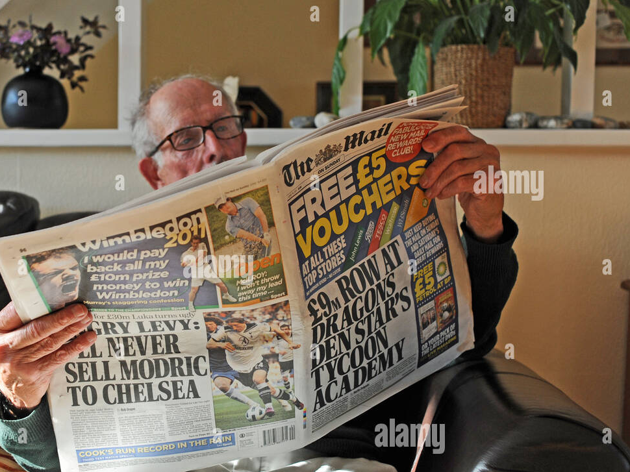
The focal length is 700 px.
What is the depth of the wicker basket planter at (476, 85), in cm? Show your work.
Endpoints: (474, 44), (474, 128)
True size ≈ 18.1 cm
Apparent size = 128 − 44 = 84 px
Distance from the camera = focal length × true size / apparent size = 700 × 18.1 / 84 = 150.8 cm
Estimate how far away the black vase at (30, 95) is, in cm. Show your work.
Endpoints: (0, 101), (68, 101)
True size ≈ 16.2 cm
Apparent size = 68 − 0 = 68 px
Distance from the camera = focal length × true size / apparent size = 700 × 16.2 / 68 = 166.8 cm
